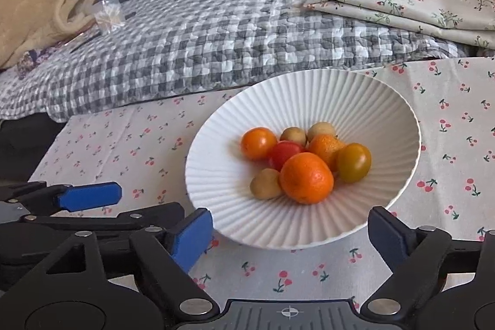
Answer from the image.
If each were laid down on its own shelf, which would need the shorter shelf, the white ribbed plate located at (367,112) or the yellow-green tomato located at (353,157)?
the yellow-green tomato
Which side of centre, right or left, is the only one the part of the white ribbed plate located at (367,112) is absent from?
left
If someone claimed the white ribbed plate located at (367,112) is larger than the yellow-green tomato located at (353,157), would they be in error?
no
